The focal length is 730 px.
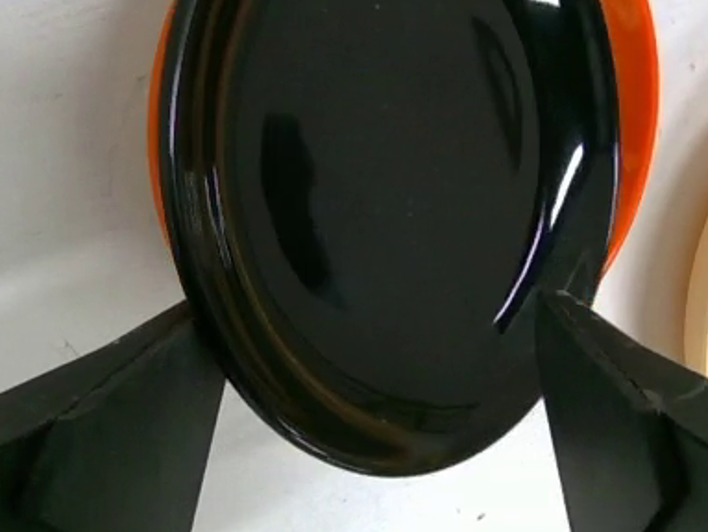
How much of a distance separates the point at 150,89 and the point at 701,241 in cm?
19.0

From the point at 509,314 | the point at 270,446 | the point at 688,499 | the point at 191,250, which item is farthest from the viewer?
the point at 270,446

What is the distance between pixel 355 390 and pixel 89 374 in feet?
0.228

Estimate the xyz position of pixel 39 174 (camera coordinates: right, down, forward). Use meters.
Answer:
(-0.071, -0.021, 0.168)

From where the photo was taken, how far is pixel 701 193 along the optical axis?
256 millimetres

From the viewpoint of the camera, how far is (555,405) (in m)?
0.127

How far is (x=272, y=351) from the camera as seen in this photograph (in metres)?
0.143

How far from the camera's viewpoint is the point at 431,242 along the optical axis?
170 mm

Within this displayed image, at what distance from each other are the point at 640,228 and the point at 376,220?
12.7 cm

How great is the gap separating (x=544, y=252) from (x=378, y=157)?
0.052 metres

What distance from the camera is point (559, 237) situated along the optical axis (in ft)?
0.599

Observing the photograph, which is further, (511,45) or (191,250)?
(511,45)

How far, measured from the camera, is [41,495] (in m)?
0.078

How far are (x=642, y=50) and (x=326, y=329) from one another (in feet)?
0.410

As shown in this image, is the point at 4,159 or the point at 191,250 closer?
the point at 191,250

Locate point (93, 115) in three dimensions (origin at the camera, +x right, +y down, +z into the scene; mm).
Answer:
(-60, -35, 168)

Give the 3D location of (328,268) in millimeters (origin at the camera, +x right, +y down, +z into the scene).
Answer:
(-5, 0, 160)

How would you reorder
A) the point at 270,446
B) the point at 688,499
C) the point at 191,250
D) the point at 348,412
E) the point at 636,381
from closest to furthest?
the point at 688,499 → the point at 636,381 → the point at 191,250 → the point at 348,412 → the point at 270,446

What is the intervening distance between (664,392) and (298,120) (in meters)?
0.093

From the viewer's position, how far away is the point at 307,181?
0.155 m

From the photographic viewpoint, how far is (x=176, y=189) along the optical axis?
13.1 centimetres

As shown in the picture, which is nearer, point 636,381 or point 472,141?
point 636,381

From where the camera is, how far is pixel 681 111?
0.789 feet
